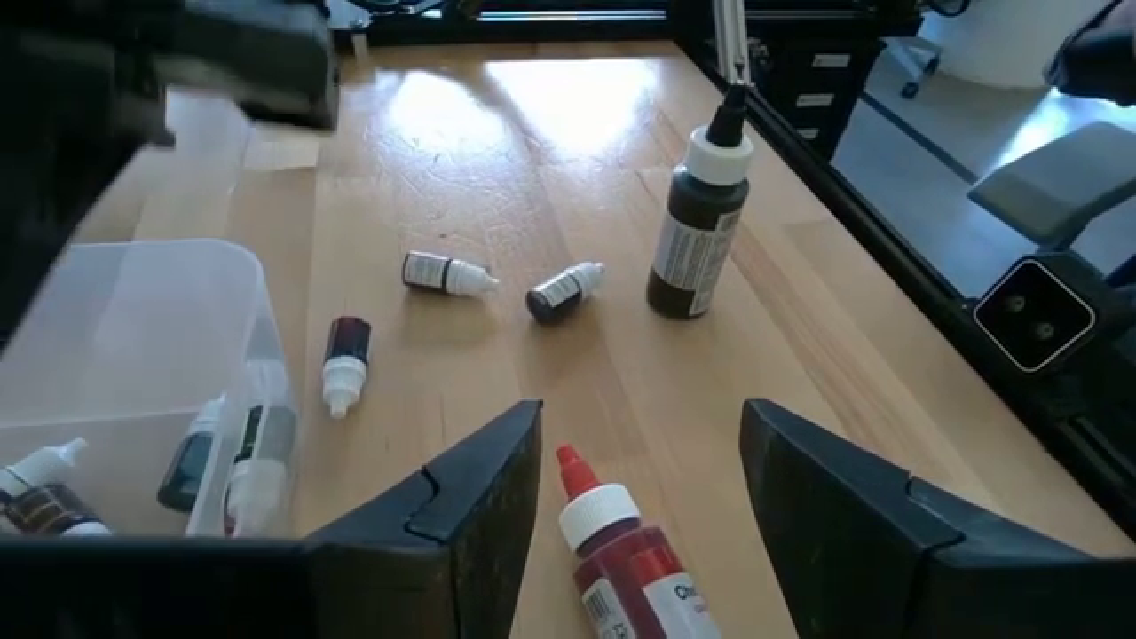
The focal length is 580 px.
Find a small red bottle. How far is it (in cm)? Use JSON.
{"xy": [645, 604], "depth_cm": 17.2}
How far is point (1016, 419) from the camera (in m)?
0.28
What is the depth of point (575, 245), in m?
0.34
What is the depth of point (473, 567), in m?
0.07
